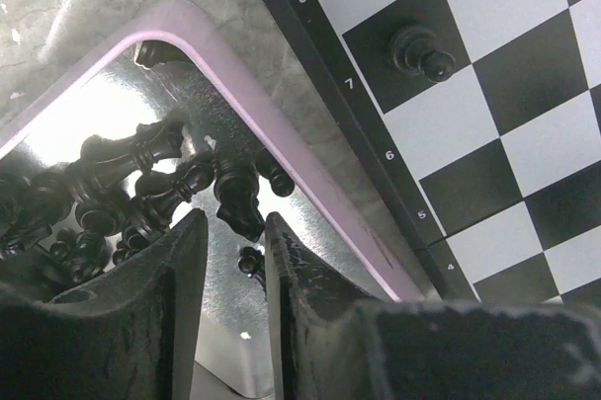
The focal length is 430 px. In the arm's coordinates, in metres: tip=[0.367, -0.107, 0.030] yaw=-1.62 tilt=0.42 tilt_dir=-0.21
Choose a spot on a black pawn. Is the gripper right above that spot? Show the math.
Black pawn: pixel (281, 187)
Going straight down, the gripper lands at: (235, 215)
Error right in the image: about 0.018 m
Error up in the image: about 0.004 m
Image right, in the arm's axes = (cos(yaw), sin(yaw)) = (cos(-1.62), sin(-1.62)) = (-0.049, -0.999)
Image up, in the arm's axes = (-sin(yaw), cos(yaw)) = (0.999, -0.049)
Move = error right * image right + error up * image up = 0.018 * (-0.049, -0.999) + 0.004 * (0.999, -0.049) = (0.003, -0.018) m
Target = tip + move = (0.367, -0.107) + (0.003, -0.018) = (0.370, -0.125) m
Distance to move = sqrt(0.003^2 + (-0.018)^2) = 0.018 m
Lined up (within 0.02 m)? 0.018 < 0.02, so yes
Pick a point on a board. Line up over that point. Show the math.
Board: pixel (514, 153)
Going straight down, the gripper lands at: (235, 215)
Error right in the image: about 0.102 m
Error up in the image: about 0.018 m
Image right, in the arm's axes = (cos(yaw), sin(yaw)) = (cos(-1.62), sin(-1.62)) = (-0.049, -0.999)
Image up, in the arm's axes = (-sin(yaw), cos(yaw)) = (0.999, -0.049)
Move = error right * image right + error up * image up = 0.102 * (-0.049, -0.999) + 0.018 * (0.999, -0.049) = (0.013, -0.103) m
Target = tip + move = (0.367, -0.107) + (0.013, -0.103) = (0.380, -0.210) m
Distance to move = sqrt(0.013^2 + (-0.103)^2) = 0.104 m
Lined up already (within 0.02 m)? 0.104 >= 0.02, so no
